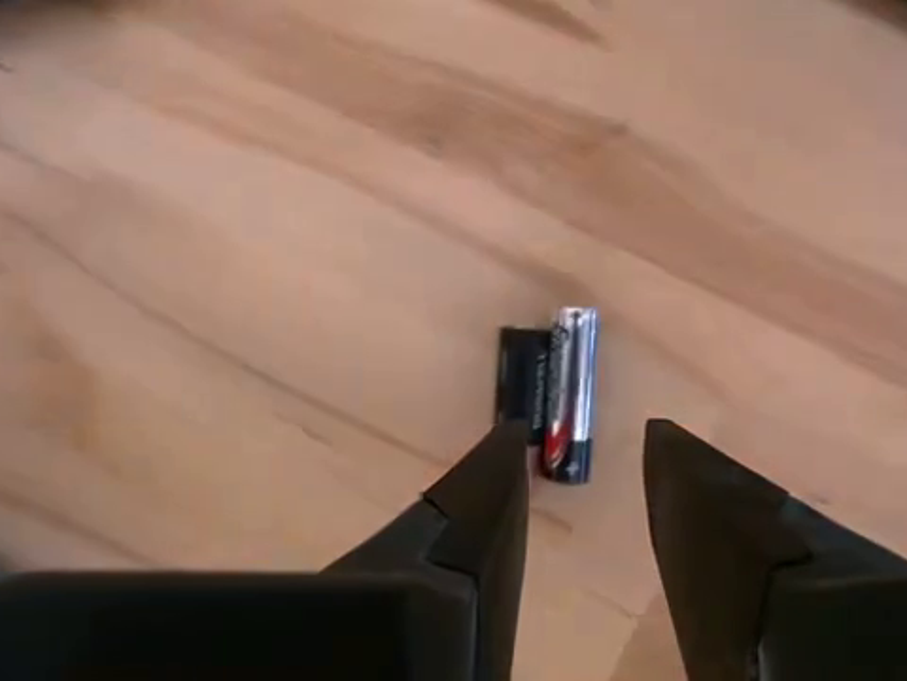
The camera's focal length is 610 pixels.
distance from fingertips to the silvery battery @ x=569, y=396?
=> About 6.2cm.
